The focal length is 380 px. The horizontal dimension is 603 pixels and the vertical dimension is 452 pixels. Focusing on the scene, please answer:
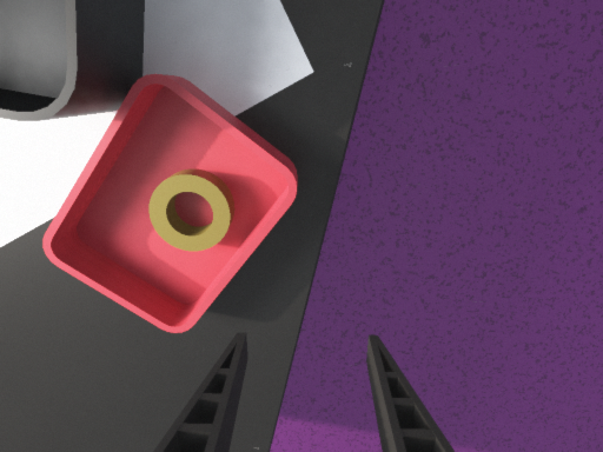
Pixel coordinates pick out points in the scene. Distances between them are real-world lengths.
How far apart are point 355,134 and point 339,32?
2.107ft

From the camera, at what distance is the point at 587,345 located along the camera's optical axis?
1.069 meters

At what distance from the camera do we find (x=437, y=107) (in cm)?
84.9

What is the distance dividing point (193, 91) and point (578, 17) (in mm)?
919

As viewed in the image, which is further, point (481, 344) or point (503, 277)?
point (481, 344)

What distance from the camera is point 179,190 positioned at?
25.3 centimetres

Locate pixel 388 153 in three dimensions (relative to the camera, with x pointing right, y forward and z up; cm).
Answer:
(20.2, 88.4, 16.9)

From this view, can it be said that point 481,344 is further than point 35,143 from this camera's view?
Yes

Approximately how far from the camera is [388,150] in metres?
0.881

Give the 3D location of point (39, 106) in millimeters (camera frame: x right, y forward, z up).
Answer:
(-143, 208, 65)

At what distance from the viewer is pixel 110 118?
0.258m

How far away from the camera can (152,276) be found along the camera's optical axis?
0.296 meters

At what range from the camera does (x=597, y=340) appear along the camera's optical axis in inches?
41.87

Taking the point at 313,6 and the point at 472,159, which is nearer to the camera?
the point at 313,6

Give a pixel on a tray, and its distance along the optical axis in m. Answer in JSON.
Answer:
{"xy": [123, 186], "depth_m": 0.271}

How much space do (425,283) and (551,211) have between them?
0.349m

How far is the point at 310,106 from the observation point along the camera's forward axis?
25.6cm
